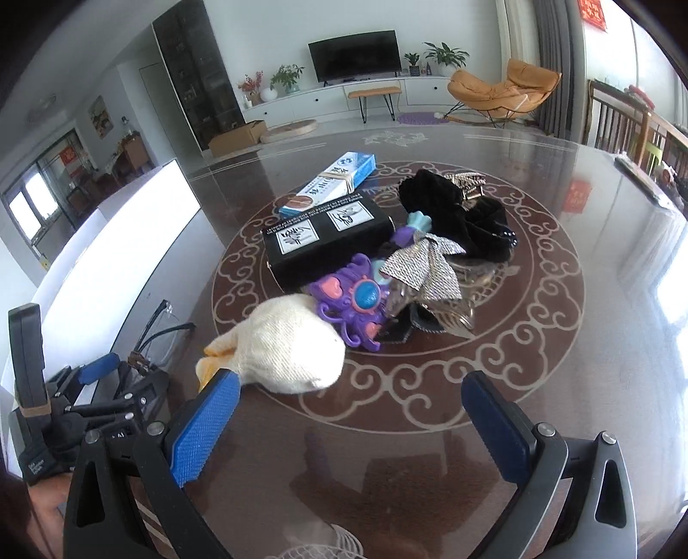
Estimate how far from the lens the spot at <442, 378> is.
About 14.8 cm.
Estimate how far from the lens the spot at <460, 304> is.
About 13.5 cm.
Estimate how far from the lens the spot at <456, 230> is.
About 18.6 cm.
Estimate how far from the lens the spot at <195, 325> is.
About 21.4 cm.
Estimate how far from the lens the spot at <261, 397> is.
About 16.2 cm.
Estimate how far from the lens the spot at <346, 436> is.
About 13.8 cm.
